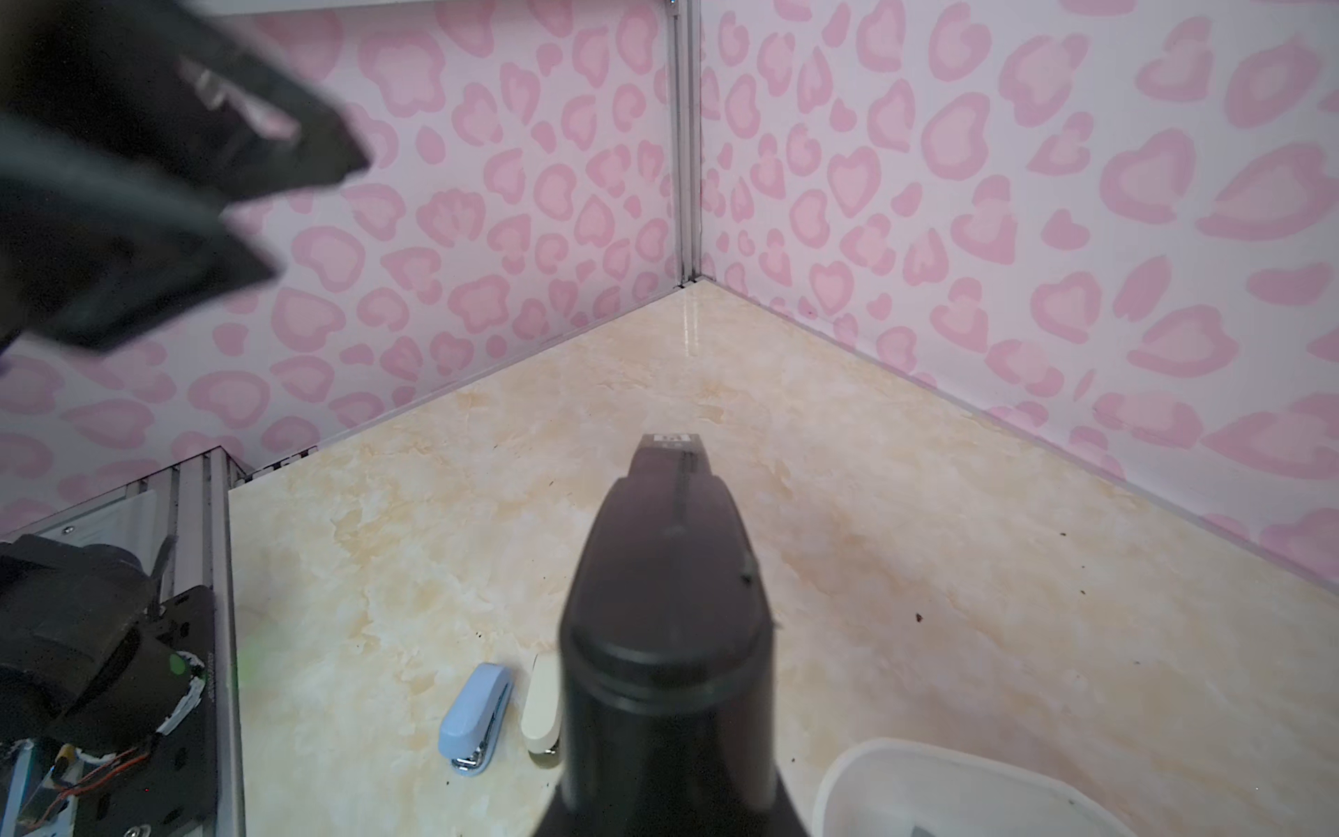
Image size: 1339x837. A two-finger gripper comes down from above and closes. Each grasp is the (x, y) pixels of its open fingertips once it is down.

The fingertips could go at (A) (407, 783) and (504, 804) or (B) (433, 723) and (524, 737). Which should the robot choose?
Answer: B

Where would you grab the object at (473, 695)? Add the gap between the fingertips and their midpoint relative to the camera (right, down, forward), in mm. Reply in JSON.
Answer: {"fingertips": [[439, 716], [524, 721]], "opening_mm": 62, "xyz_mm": [-129, 197, 328]}

